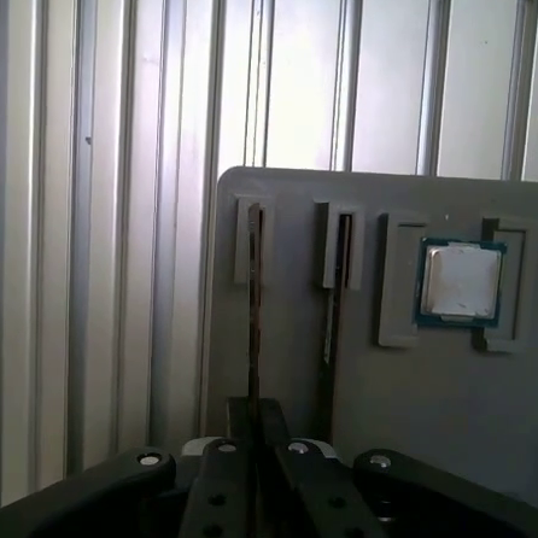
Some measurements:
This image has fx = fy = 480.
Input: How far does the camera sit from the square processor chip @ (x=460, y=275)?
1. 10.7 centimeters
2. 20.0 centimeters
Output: 2. 20.0 centimeters
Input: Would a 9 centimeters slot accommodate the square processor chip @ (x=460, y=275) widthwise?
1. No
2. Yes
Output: 2. Yes
